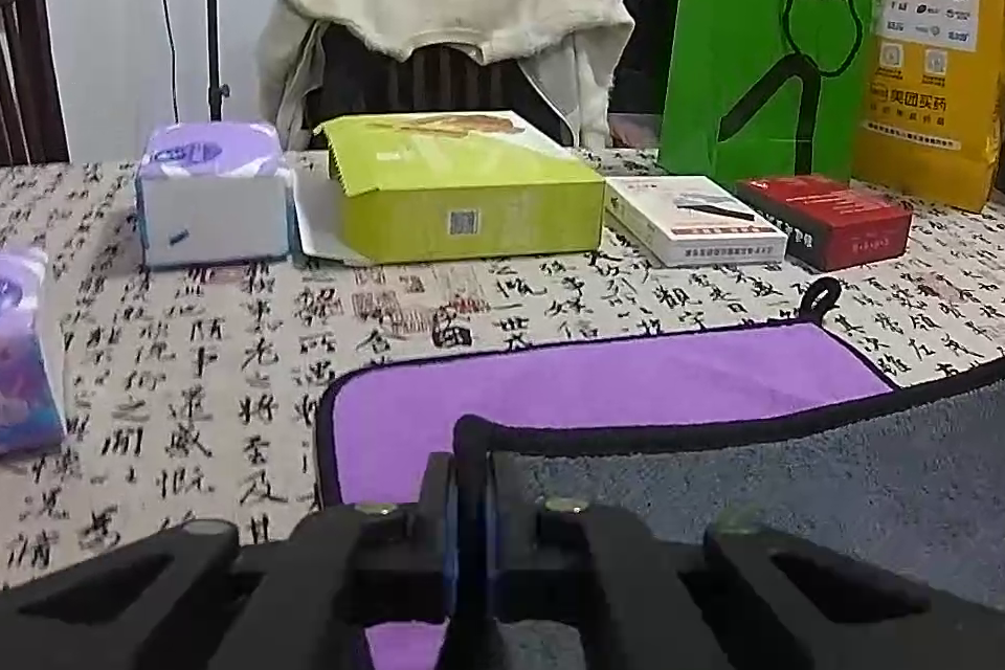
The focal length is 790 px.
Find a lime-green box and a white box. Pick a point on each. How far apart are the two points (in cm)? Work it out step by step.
Lime-green box: pixel (444, 183), depth ≈ 48.2 cm
White box: pixel (211, 188), depth ≈ 45.6 cm
Difference in the image plane ≈ 14.1 cm
Depth difference = 48.2 - 45.6 = 2.6 cm
Total distance = √(difference in the image plane² + depth difference²) = √(14.1² + 2.6²) = 14.3 cm
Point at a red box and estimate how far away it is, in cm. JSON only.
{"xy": [840, 226], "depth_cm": 50.6}
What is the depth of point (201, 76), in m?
1.66
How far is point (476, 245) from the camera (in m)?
0.50
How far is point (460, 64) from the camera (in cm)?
141.6
